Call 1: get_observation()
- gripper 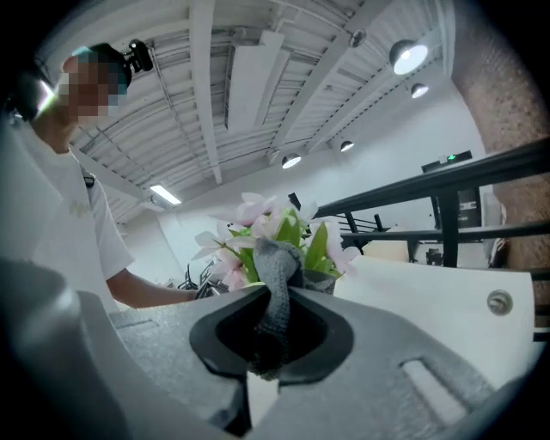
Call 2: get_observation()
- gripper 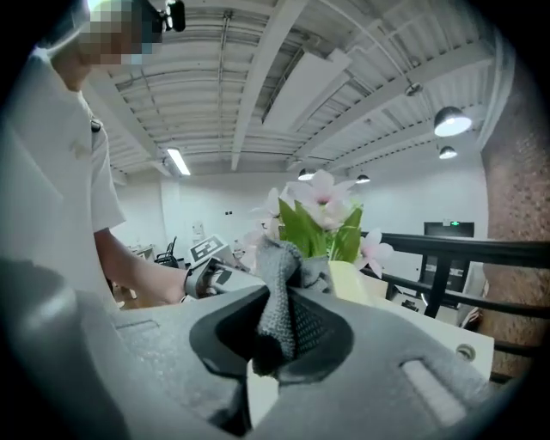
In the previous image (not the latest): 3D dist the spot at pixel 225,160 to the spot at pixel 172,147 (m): 1.6
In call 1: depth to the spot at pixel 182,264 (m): 3.4
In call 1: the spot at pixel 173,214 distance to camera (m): 3.3
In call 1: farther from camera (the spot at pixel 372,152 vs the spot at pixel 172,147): spot at pixel 372,152
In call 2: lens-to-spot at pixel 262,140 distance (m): 2.9
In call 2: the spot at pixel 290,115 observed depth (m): 1.7
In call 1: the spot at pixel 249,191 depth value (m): 4.3
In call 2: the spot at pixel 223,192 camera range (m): 3.9
